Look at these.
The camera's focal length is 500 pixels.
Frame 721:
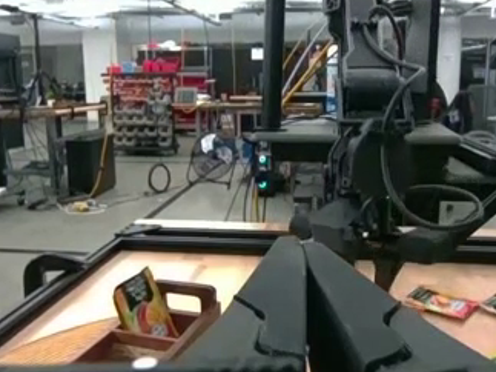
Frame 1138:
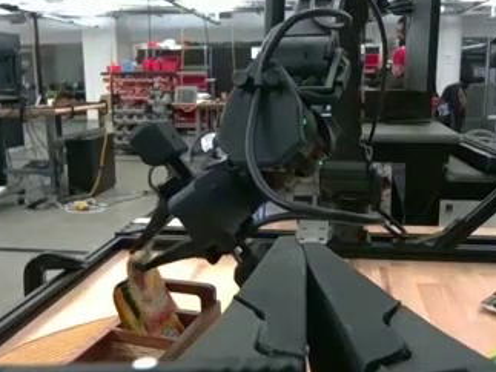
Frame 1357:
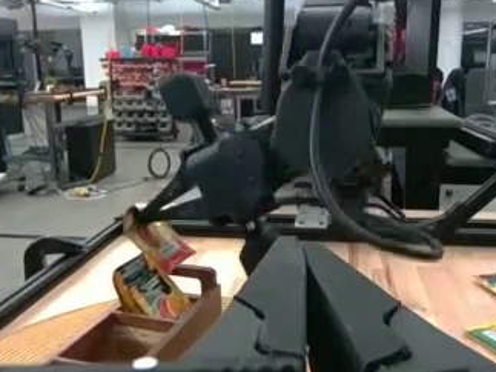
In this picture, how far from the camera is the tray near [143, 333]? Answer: 0.47 m
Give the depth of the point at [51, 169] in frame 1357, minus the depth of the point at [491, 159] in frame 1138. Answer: 2.91 m
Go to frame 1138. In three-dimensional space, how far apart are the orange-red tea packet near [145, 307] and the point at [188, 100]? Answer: 4.13 m
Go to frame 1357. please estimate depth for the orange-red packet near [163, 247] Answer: 0.47 m
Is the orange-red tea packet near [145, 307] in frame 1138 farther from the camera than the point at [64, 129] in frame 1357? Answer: No
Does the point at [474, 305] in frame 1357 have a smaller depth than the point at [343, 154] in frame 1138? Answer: Yes
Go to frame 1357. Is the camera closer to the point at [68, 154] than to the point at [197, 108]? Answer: No
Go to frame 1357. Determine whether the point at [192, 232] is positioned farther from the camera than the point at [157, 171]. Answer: No
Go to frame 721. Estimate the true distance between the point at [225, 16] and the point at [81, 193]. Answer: 2.08 m
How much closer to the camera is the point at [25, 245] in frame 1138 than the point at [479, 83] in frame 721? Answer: 1.23 m
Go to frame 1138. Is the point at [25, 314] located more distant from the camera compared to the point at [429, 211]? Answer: No
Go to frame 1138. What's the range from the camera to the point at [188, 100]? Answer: 4.51 m
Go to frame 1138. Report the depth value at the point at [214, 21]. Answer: 4.68 m
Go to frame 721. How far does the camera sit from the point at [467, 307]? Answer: 0.58 m
